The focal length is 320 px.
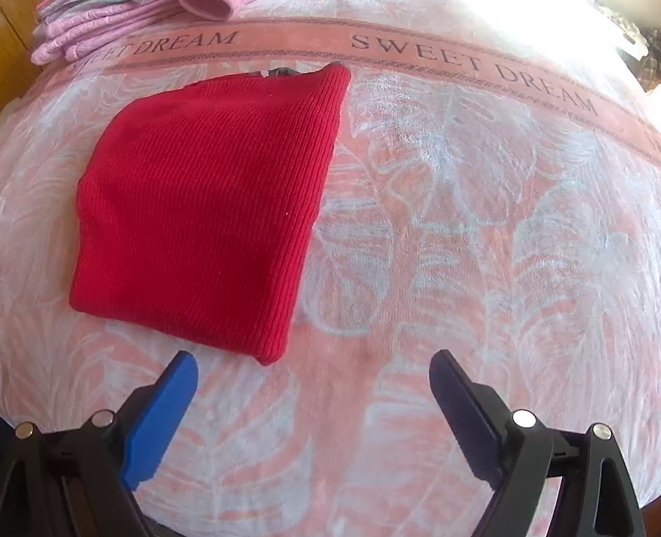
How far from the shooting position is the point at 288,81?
10.22 inches

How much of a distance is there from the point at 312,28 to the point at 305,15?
5.7cm

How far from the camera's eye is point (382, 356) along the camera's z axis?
190 mm

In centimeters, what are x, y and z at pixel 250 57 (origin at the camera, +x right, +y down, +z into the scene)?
(-9.4, -25.8, 31.0)

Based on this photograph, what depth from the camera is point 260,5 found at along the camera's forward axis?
1.231ft

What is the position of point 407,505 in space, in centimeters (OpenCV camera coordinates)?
(5.1, 15.1, 15.4)

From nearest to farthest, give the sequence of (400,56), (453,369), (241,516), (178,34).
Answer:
(453,369) < (241,516) < (400,56) < (178,34)

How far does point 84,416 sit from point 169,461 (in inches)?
3.42

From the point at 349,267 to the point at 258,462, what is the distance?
0.14m

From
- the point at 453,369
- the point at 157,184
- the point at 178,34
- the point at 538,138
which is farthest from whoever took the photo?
the point at 178,34

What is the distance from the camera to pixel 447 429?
171 mm

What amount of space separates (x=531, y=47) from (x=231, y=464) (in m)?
0.65

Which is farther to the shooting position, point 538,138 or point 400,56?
point 400,56

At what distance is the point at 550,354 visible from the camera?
183mm

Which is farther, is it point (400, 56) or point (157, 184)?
point (400, 56)

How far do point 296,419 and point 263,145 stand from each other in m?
0.19

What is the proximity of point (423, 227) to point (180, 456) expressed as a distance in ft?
0.78

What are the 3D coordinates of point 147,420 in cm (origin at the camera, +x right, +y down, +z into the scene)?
(-5.0, 4.2, 6.8)

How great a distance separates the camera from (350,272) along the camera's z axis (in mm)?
210

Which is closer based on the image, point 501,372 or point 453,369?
point 453,369

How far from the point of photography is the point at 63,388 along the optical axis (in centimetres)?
17.7

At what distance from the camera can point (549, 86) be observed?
0.29 m

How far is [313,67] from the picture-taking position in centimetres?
29.4
